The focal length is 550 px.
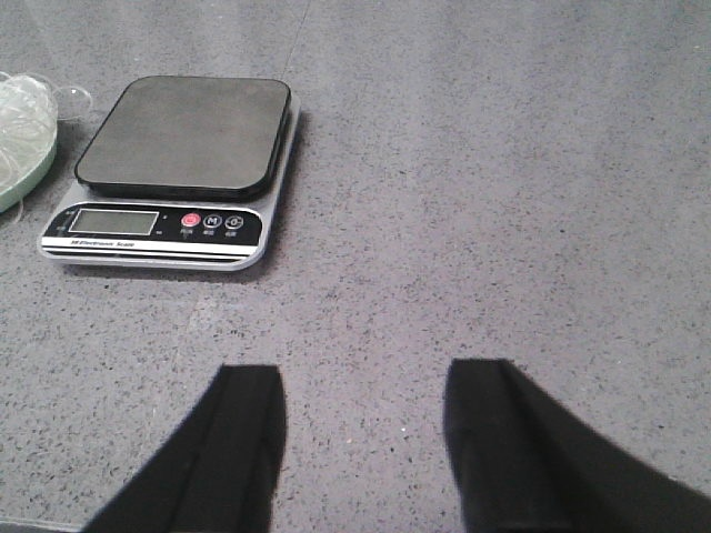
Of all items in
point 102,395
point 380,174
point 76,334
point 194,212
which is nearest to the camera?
point 102,395

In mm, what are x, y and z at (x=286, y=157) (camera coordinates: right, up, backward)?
(-50, 74, -418)

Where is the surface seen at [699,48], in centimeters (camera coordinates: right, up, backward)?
(35.5, 21.0, -56.2)

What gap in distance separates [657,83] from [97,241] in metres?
0.501

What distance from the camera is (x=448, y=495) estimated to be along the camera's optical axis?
0.264 meters

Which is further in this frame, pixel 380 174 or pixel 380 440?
pixel 380 174

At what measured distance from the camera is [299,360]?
1.036 ft

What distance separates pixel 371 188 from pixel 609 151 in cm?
19.8

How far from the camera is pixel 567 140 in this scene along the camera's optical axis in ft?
1.503

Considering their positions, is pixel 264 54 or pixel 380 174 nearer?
pixel 380 174

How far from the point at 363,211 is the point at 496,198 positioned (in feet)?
0.328

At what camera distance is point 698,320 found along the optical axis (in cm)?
33.2

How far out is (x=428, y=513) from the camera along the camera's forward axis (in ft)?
0.849

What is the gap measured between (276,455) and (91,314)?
0.923 feet

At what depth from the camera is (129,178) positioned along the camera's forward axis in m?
0.375

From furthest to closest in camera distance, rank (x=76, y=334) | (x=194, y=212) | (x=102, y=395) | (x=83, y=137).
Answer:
(x=83, y=137)
(x=194, y=212)
(x=76, y=334)
(x=102, y=395)

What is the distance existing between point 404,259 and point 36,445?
0.236m

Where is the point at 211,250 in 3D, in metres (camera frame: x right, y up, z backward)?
(-0.089, 0.002, -0.348)

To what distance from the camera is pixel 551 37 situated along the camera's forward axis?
0.584 metres

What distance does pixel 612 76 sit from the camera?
527 mm

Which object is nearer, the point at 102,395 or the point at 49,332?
the point at 102,395

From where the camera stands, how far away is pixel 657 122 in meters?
0.474
